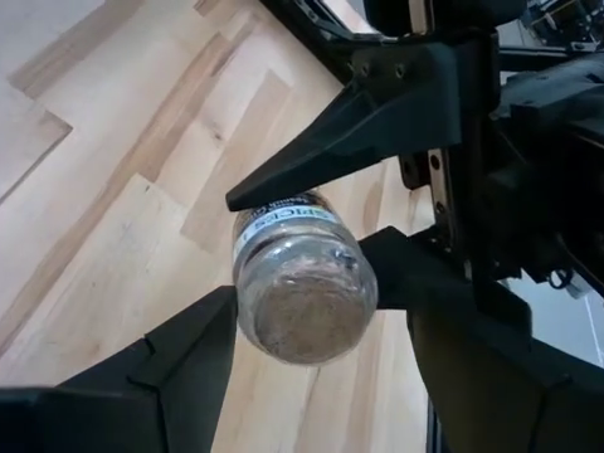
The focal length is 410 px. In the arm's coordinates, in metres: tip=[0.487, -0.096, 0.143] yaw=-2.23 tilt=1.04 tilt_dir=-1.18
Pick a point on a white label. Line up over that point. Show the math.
White label: at (287, 213)
Spot straight below the gripper: (326, 301)
Offset right in the picture ≈ -0.007 m
Offset up in the picture ≈ 0.029 m
Picture right, in the arm's axes = (cos(yaw), sin(yaw)) = (cos(-2.23), sin(-2.23)) = (-0.612, -0.790)
Picture up, in the arm's axes = (-sin(yaw), cos(yaw)) = (0.790, -0.612)
Move = offset right × picture right + offset up × picture up = -0.007 × (-0.612, -0.790) + 0.029 × (0.790, -0.612) = (0.027, -0.012) m
Target = tip + move = (0.487, -0.096) + (0.027, -0.012) = (0.514, -0.108) m
Distance to move = √(0.027² + (-0.012)²) = 0.030 m
Lined up already (within 0.02 m)? 0.030 ≥ 0.02, so no
